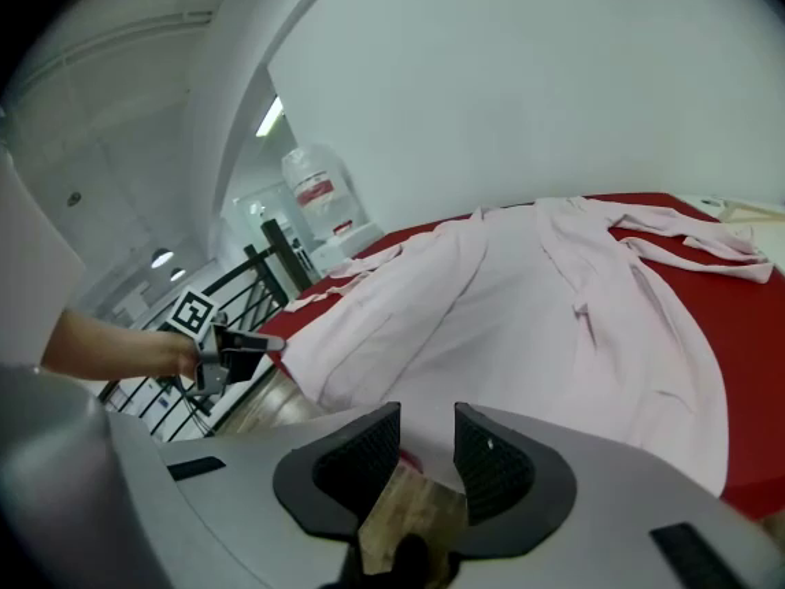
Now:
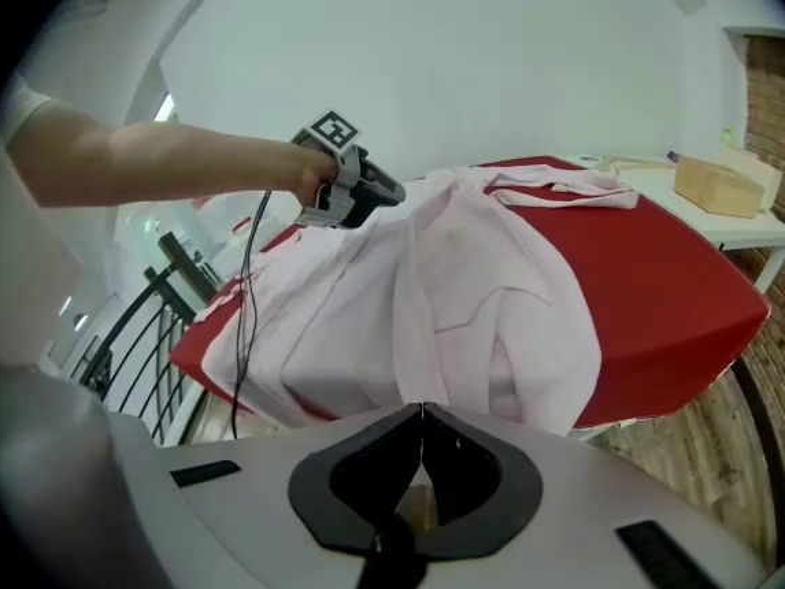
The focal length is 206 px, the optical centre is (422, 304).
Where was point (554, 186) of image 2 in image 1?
[685, 240]
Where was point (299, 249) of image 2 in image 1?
[401, 265]
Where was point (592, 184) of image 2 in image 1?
[725, 244]
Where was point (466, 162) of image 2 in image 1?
[578, 191]
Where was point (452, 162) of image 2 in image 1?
[565, 189]
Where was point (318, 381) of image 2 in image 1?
[412, 436]
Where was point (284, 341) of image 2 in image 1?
[378, 373]
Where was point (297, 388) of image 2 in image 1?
hidden
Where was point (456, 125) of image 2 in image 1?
[572, 150]
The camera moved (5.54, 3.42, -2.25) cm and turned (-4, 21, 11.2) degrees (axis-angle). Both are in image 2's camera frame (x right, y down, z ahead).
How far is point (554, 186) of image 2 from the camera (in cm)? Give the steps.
In image 1: (685, 240)
Lens distortion: too large to triangulate
Depth by eye ≈ 34.2 cm
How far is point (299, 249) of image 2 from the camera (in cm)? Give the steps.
In image 1: (401, 265)
Lens distortion: too large to triangulate
Depth by eye ≈ 44.2 cm
